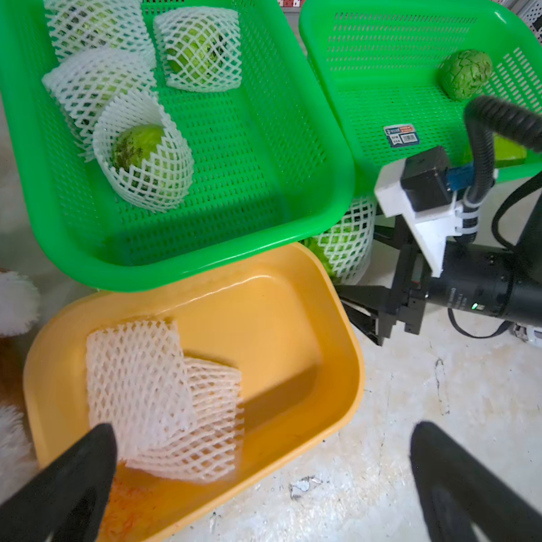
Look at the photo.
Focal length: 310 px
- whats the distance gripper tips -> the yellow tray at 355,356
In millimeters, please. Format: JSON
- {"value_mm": 192}
